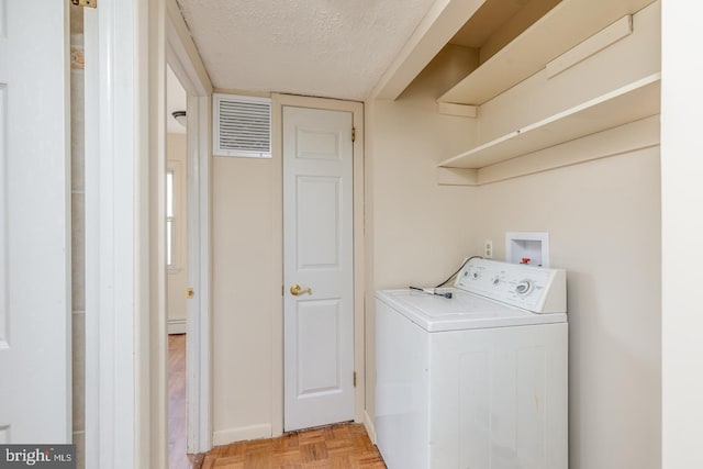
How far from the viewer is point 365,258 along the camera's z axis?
6.78 ft

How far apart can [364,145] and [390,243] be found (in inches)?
28.2

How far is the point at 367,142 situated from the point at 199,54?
1.05 meters

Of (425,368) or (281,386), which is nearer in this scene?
(425,368)

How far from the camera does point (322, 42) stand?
1431 millimetres

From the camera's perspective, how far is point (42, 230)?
750 millimetres

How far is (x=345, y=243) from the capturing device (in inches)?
81.9

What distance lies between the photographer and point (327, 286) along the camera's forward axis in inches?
80.7

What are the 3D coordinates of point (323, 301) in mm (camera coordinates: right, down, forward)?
(-189, 451, 2041)

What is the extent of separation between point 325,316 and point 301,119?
4.37 feet

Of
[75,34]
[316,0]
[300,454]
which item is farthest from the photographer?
[300,454]

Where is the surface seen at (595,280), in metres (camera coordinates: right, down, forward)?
(1.01, 0.19, 1.26)

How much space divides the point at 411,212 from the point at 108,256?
5.02 ft

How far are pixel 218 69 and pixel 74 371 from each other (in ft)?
5.11

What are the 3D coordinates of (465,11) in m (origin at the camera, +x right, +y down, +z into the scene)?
(0.42, -0.83, 1.13)

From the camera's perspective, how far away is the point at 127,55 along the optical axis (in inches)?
31.4

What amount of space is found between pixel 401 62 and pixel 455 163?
665 millimetres

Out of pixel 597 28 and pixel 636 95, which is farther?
pixel 597 28

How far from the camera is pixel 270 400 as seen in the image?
6.41 feet

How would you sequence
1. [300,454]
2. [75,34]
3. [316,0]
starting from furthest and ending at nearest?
[300,454] > [316,0] > [75,34]

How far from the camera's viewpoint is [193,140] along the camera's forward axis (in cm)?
181

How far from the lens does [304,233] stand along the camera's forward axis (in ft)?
6.63

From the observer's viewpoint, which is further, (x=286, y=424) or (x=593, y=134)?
(x=286, y=424)
